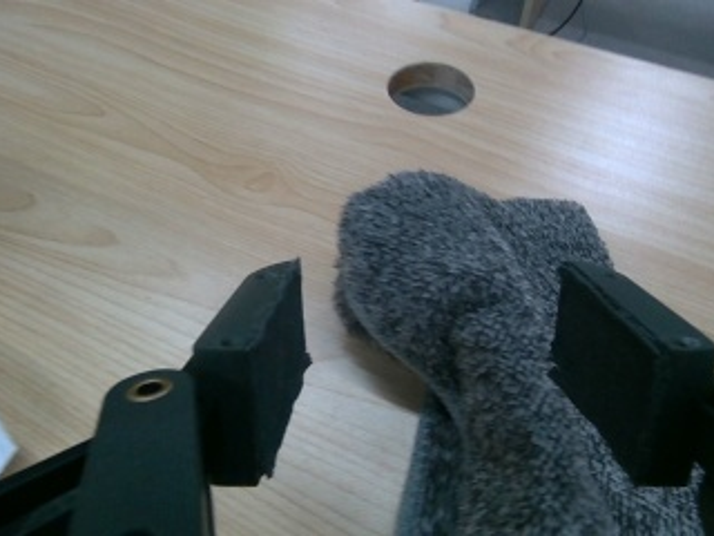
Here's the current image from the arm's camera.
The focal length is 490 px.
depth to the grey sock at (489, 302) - 5.3 inches.
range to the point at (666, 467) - 2.7 inches.
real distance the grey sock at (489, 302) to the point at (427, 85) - 7.3 inches.
